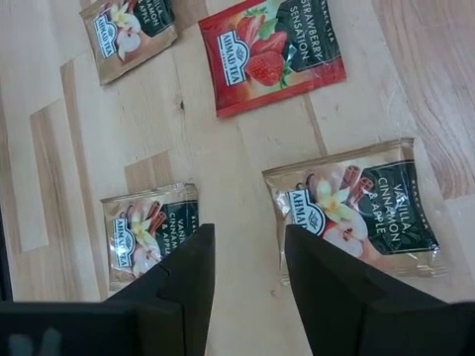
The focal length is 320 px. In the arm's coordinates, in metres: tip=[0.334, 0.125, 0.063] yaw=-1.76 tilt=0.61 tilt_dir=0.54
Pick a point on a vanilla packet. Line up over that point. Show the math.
Vanilla packet: at (130, 25)
Going straight down, the gripper lands at: (297, 224)
Offset right in the picture ≈ -0.114 m
Offset up in the picture ≈ 0.137 m
Picture right, in the arm's axes = (cos(yaw), sin(yaw)) = (cos(-1.76), sin(-1.76)) = (-0.188, -0.982)
Picture up, in the arm's axes = (-sin(yaw), cos(yaw)) = (0.982, -0.188)
Move = offset right × picture right + offset up × picture up = -0.114 × (-0.188, -0.982) + 0.137 × (0.982, -0.188) = (0.156, 0.086) m
New position = tip + move = (0.334, 0.125) + (0.156, 0.086) = (0.490, 0.211) m
Length of the move = √(0.156² + 0.086²) = 0.178 m
Lined up already (within 0.02 m)? 0.178 ≥ 0.02, so no
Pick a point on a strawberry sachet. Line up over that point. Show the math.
Strawberry sachet: at (272, 48)
Going straight down, the gripper lands at: (297, 224)
Offset right in the picture ≈ -0.011 m
Offset up in the picture ≈ 0.100 m
Picture right, in the arm's axes = (cos(yaw), sin(yaw)) = (cos(-1.76), sin(-1.76)) = (-0.188, -0.982)
Picture up, in the arm's axes = (-sin(yaw), cos(yaw)) = (0.982, -0.188)
Move = offset right × picture right + offset up × picture up = -0.011 × (-0.188, -0.982) + 0.100 × (0.982, -0.188) = (0.100, -0.008) m
New position = tip + move = (0.334, 0.125) + (0.100, -0.008) = (0.434, 0.117) m
Length of the move = √(0.100² + (-0.008)²) = 0.100 m
Lined up already (within 0.02 m)? 0.100 ≥ 0.02, so no
